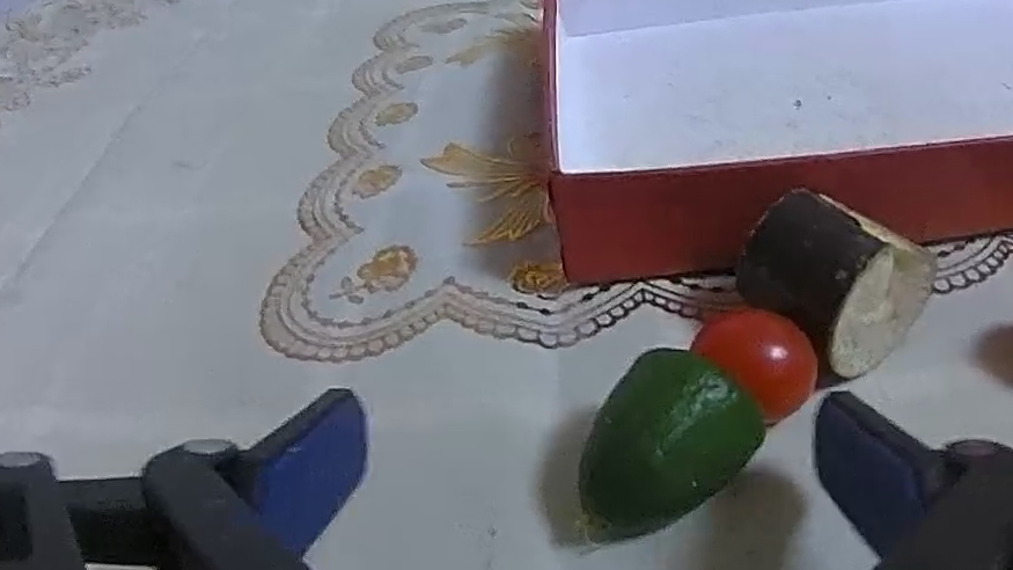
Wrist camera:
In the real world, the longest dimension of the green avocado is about 4.2 centimetres.
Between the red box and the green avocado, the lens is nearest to the green avocado.
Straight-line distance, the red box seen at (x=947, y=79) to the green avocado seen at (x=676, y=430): 21.9 centimetres.
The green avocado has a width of 2.7 centimetres.
